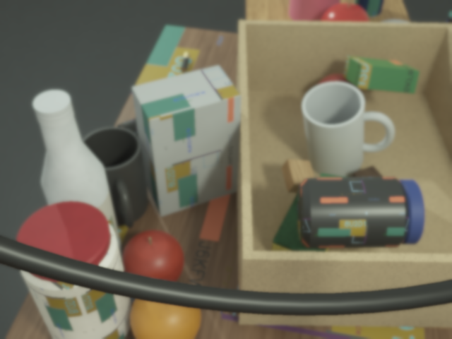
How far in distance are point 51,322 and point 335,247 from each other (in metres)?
0.277

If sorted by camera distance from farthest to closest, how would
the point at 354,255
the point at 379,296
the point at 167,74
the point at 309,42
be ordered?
the point at 167,74 → the point at 309,42 → the point at 354,255 → the point at 379,296

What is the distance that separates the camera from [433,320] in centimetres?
54.5

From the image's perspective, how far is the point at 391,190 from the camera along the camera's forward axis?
19.99 inches

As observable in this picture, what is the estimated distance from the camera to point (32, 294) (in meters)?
0.461

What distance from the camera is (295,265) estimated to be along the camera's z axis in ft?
1.556

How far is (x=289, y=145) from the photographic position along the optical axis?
2.421 ft

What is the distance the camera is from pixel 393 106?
80.0 cm

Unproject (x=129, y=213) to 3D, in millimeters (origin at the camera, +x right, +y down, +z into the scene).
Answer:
(-105, 48, 578)

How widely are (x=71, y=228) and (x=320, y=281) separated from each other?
0.230 meters

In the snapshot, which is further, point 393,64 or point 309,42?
point 309,42

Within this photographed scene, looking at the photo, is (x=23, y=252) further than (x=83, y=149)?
No

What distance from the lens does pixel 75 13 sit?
7.275 feet

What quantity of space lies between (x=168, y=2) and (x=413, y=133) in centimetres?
174.8

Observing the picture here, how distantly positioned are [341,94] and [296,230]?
186mm

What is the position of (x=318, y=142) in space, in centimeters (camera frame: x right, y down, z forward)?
(11.3, -3.3, 64.2)

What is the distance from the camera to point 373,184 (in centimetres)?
51.4
